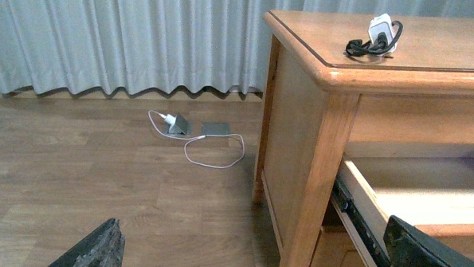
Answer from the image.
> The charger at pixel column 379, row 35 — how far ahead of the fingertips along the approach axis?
about 29.8 cm
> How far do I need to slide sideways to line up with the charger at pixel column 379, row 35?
right: 16.9 cm
